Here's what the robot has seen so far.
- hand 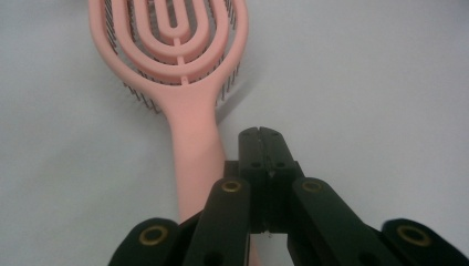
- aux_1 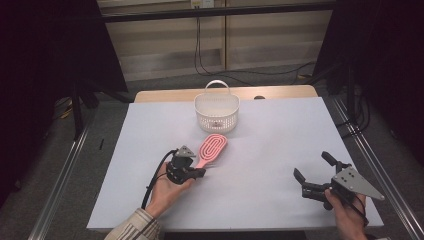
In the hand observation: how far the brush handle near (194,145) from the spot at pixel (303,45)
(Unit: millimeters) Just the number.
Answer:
124
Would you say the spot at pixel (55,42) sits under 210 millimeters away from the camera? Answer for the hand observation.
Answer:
Yes.
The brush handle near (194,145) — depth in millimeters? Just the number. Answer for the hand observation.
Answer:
103
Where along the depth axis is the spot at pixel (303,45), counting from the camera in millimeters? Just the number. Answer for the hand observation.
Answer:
178
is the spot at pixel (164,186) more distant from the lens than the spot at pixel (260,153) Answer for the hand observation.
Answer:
Yes.
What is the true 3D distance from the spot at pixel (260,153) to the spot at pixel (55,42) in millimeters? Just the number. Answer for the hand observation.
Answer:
138
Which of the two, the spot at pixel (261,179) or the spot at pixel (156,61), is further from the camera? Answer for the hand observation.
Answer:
spot at pixel (156,61)
